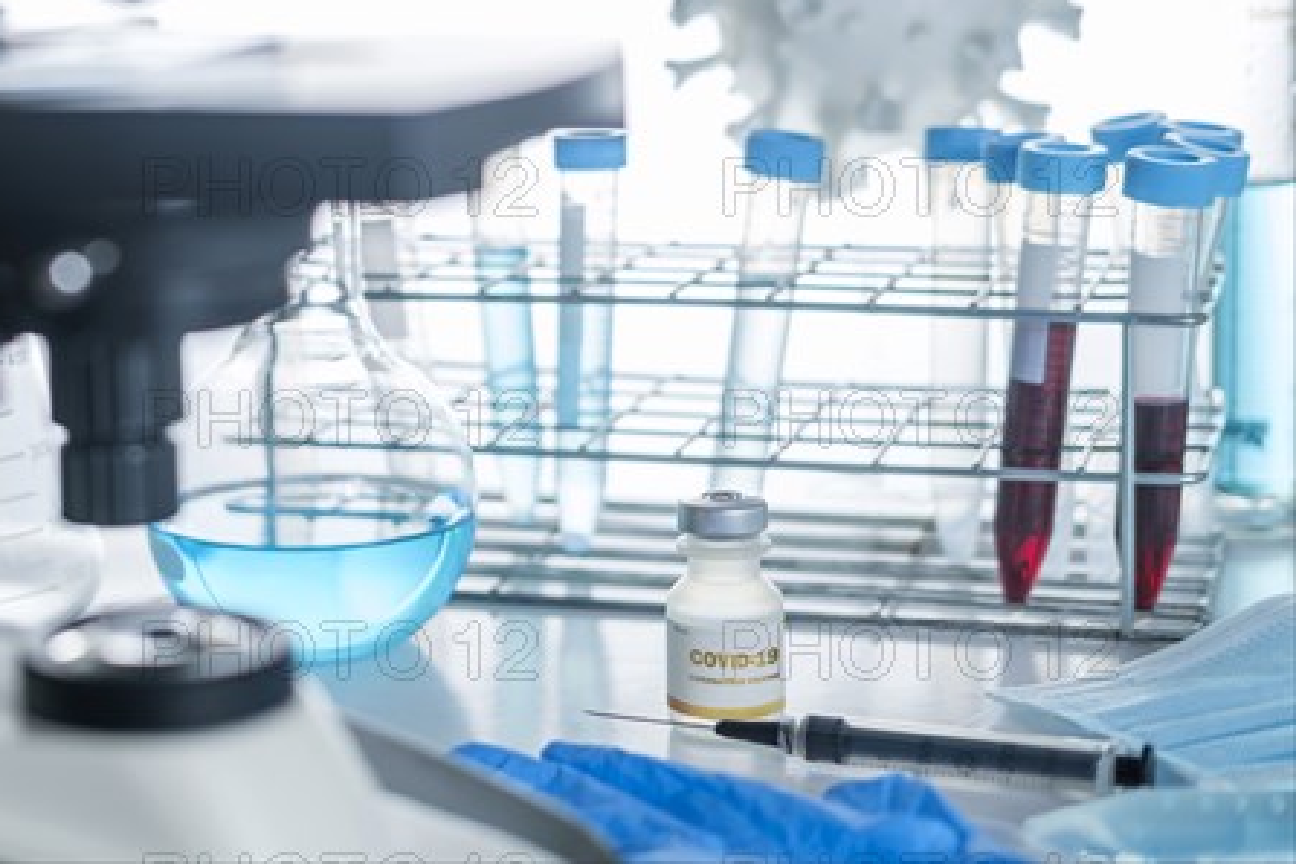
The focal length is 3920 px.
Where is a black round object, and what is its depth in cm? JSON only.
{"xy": [158, 671], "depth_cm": 70.6}
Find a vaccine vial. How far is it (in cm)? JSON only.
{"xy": [723, 613], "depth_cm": 88.9}
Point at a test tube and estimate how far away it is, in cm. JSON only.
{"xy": [1161, 349], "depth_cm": 95.1}
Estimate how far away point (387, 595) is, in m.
0.91
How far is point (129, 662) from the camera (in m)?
0.71
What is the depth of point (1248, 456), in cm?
105.7
